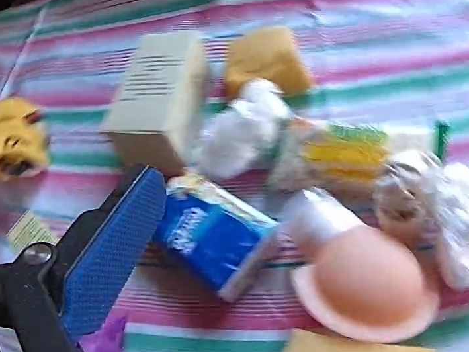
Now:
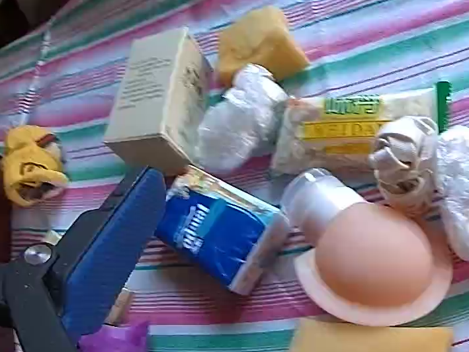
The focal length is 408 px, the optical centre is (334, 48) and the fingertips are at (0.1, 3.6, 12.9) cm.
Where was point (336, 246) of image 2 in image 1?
[335, 263]
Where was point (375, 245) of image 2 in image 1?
[373, 265]
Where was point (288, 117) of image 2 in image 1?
[292, 135]
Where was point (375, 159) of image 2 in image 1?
[382, 184]
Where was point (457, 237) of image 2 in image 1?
[449, 266]
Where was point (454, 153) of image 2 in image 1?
[453, 188]
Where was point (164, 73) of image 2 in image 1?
[171, 73]
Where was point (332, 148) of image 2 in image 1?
[334, 170]
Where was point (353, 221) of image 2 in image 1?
[353, 241]
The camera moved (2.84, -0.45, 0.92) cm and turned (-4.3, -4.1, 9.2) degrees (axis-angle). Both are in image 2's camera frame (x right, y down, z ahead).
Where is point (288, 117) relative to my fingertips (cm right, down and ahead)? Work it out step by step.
In image 1: (292, 135)
Lens distortion: small
With the camera's turn undone = (292, 135) rotated by (4.3, 4.1, -9.2) degrees = (333, 106)
Disparity in x = 333 - 288 = 45 px
Pixels from centre = 333 - 334 = -1 px
Depth = (focal length * move right - pixels from centre * move ahead) / disparity = (408 * 2.84 - (-1) * 0.92) / 45 = (1158.72 - (-0.92)) / 45 = 1159.64 / 45 = 25.8 cm
Right of the camera = (x - centre x) * depth / focal length = (288 - 334) * 25.8 / 408 = -2.9 cm
Down from the camera = (y - centre y) * depth / focal length = (117 - 48) * 25.8 / 408 = 4.4 cm
From the fingertips = (right, down, depth) - fingertips = (-2.9, 4.4, 25.8) - (0.1, 3.6, 12.9) = (-3.0, 0.8, 12.9) cm
Between the fingers? no
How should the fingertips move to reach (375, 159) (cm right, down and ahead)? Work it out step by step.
In image 1: (382, 184)
Lens distortion: small
With the camera's turn undone = (382, 184) rotated by (4.3, 4.1, -9.2) degrees = (429, 141)
Disparity in x = 429 - 375 = 54 px
Pixels from centre = 429 - 334 = 95 px
Depth = (focal length * move right - pixels from centre * move ahead) / disparity = (408 * 2.84 - 95 * 0.92) / 54 = (1158.72 - 87.4) / 54 = 1071.32 / 54 = 19.8 cm
Right of the camera ≈ 2.1 cm
Down from the camera ≈ 5.5 cm
From the fingertips = (right, down, depth) - fingertips = (2.1, 5.5, 19.8) - (0.1, 3.6, 12.9) = (2.0, 1.9, 6.9) cm
Between the fingers? no
